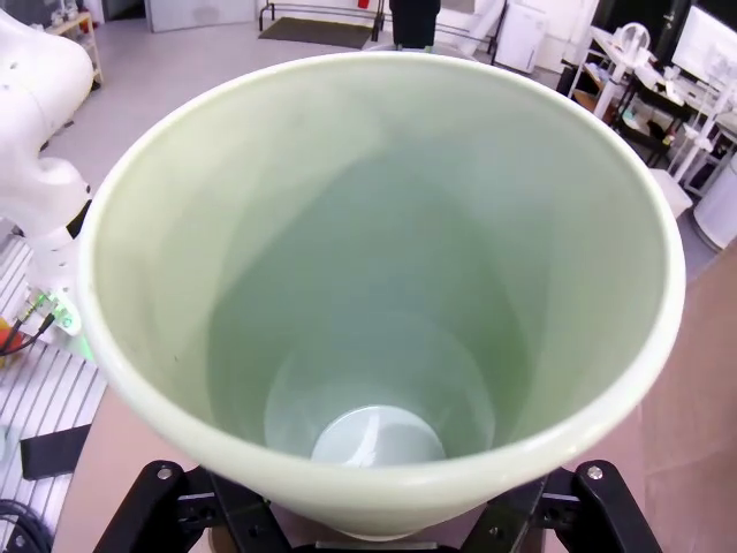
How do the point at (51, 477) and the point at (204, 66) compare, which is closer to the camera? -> the point at (51, 477)
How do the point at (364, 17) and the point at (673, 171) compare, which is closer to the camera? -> the point at (673, 171)
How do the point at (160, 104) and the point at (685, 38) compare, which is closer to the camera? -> the point at (685, 38)
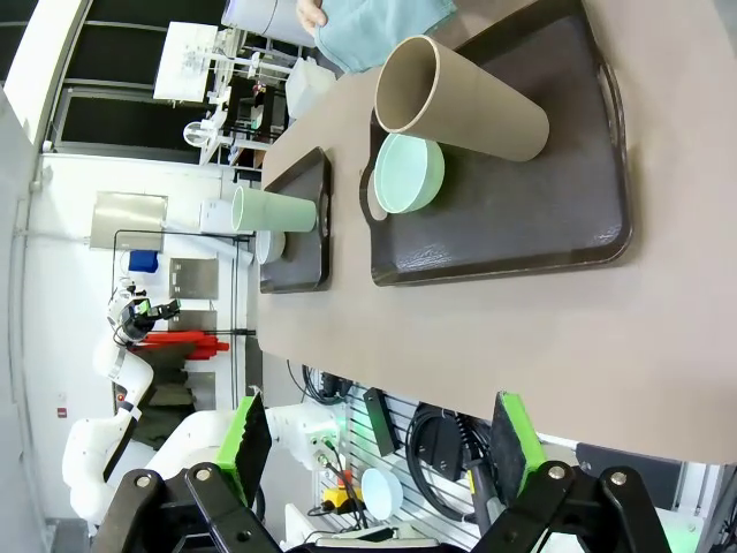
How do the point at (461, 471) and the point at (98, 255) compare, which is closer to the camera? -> the point at (461, 471)
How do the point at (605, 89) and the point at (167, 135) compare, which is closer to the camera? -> the point at (605, 89)
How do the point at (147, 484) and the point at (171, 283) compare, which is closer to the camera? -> the point at (147, 484)
